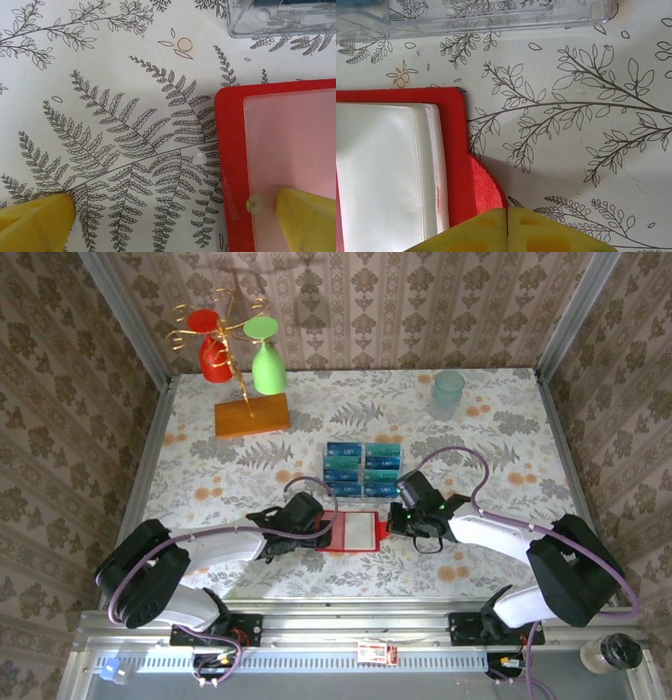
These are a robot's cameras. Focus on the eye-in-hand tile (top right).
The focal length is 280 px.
Guess how far point (636, 172) is from the lens. In centimeters, please. -> 10.1 cm
point (669, 66) further from lens than point (520, 105) -> No
Roughly how much farther back than point (646, 84) is point (525, 184) (centimeters)? -> 2.4 cm
In this picture, how far from the camera is point (566, 96) (centimeters)? -> 10.7 cm
